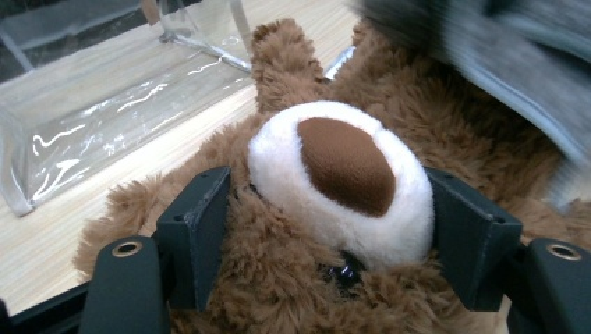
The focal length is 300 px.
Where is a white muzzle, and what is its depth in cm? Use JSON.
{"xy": [349, 173], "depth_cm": 8.6}
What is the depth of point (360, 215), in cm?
8.7
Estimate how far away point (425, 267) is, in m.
0.09
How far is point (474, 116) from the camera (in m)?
0.13
